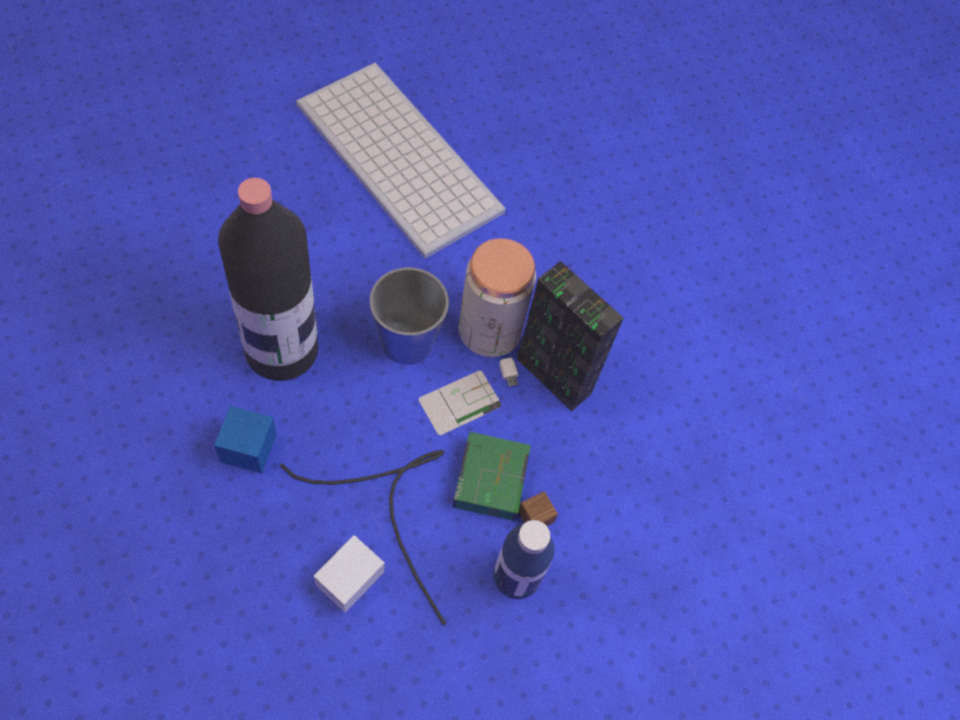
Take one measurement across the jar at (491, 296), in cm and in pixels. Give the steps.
True span ≈ 7.4 cm
Endpoints: (464, 291), (529, 304)
Span in the image = √((529 - 464)² + (304 - 291)²) = 66 px
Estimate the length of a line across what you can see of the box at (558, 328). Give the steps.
True span ≈ 10.8 cm
Endpoints: (531, 304), (602, 368)
Span in the image = √((602 - 531)² + (368 - 304)²) = 96 px
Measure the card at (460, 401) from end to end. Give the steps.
True span ≈ 8.5 cm
Endpoints: (428, 417), (491, 387)
Span in the image = √((491 - 428)² + (417 - 387)²) = 70 px
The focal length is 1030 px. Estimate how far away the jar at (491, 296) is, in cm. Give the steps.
Distance = focal length × true span / span in the image = 1030 × 7.4 / 66 = 115.5 cm
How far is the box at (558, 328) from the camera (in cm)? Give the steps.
Distance = focal length × true span / span in the image = 1030 × 10.8 / 96 = 115.9 cm
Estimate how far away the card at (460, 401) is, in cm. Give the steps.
Distance = focal length × true span / span in the image = 1030 × 8.5 / 70 = 125.1 cm
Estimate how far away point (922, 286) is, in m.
1.36
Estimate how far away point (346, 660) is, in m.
1.07
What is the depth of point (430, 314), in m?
1.23
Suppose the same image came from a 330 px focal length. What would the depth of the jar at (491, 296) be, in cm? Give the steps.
Distance = focal length × true span / span in the image = 330 × 7.4 / 66 = 37.0 cm
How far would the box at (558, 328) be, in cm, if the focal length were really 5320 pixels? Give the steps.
Distance = focal length × true span / span in the image = 5320 × 10.8 / 96 = 598.5 cm
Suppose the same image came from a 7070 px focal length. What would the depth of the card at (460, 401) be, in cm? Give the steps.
Distance = focal length × true span / span in the image = 7070 × 8.5 / 70 = 858.5 cm
